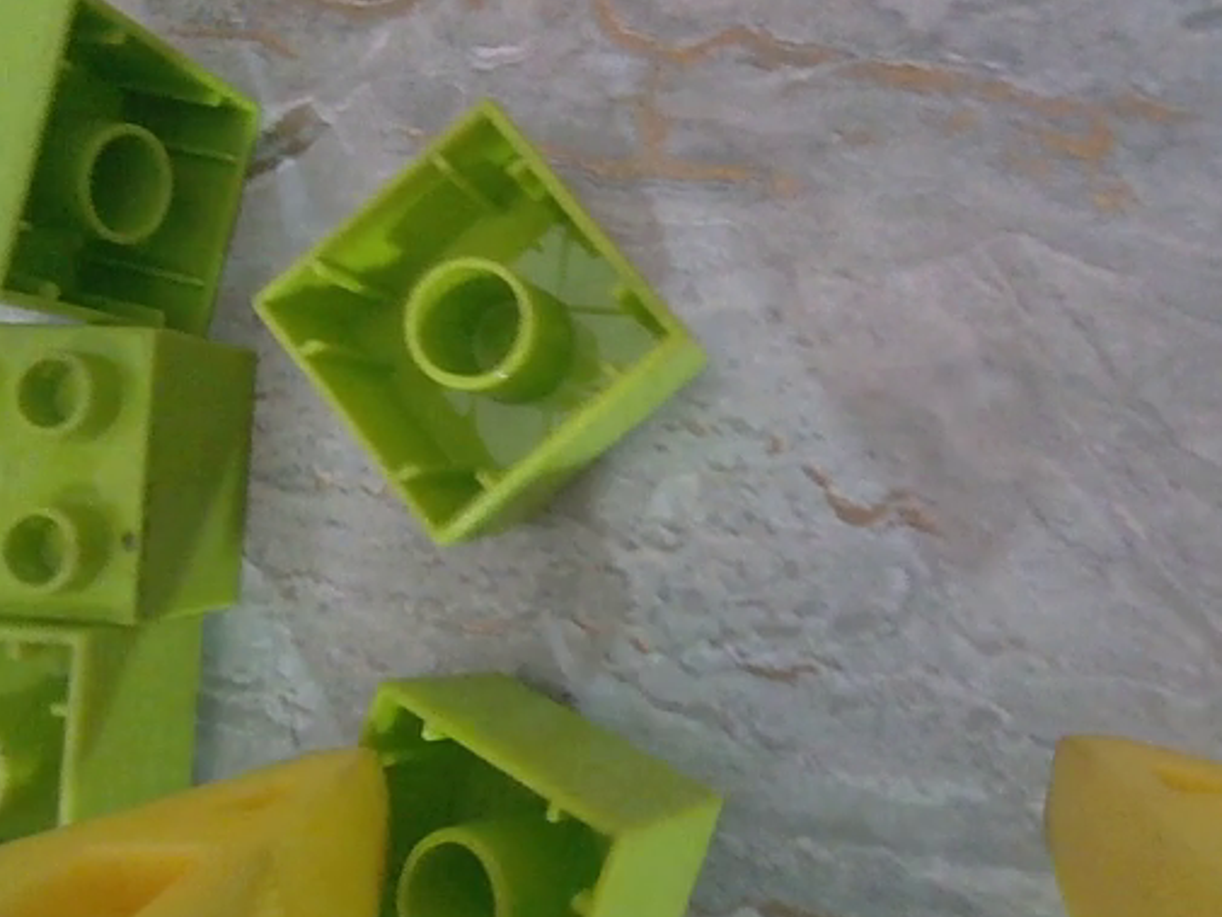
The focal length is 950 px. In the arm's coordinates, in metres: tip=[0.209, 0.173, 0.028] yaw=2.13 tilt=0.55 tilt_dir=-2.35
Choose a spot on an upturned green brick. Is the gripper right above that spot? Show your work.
Upturned green brick: pixel (538, 857)
Spot straight below the gripper: (739, 750)
Gap right in the image ~ -0.019 m
Gap up in the image ~ -0.007 m
Image right, in the arm's axes = (cos(yaw), sin(yaw)) = (cos(2.13), sin(2.13)) = (-0.531, 0.848)
Image up, in the arm's axes = (-sin(yaw), cos(yaw)) = (-0.848, -0.531)
Move = gap right * image right + gap up * image up = -0.019 * (-0.531, 0.848) + (-0.007) * (-0.848, -0.531) = (0.016, -0.012) m
Goal = tip + move = (0.209, 0.173) + (0.016, -0.012) = (0.225, 0.161) m
Length of the move = sqrt(0.016**2 + (-0.012)**2) = 0.02000 m
Lined up (within 0.02 m)? 0.02000 >= 0.02, so no
